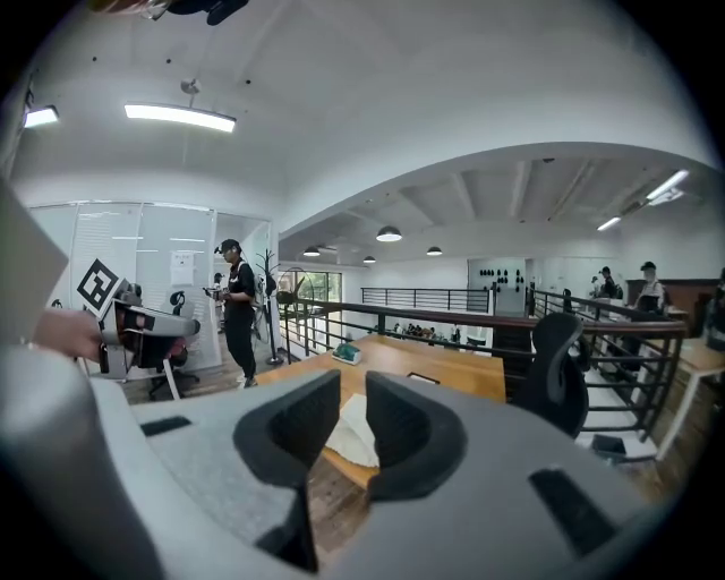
Which is the far one, the spot at pixel (x=486, y=308) or the spot at pixel (x=429, y=378)?
(a) the spot at pixel (x=429, y=378)
(b) the spot at pixel (x=486, y=308)
Answer: b
Which is the far one, the spot at pixel (x=419, y=278) or the spot at pixel (x=261, y=238)?
(a) the spot at pixel (x=261, y=238)
(b) the spot at pixel (x=419, y=278)
Answer: b
Which is the far one, the spot at pixel (x=339, y=257) or the spot at pixel (x=395, y=248)?
(a) the spot at pixel (x=395, y=248)
(b) the spot at pixel (x=339, y=257)
Answer: a
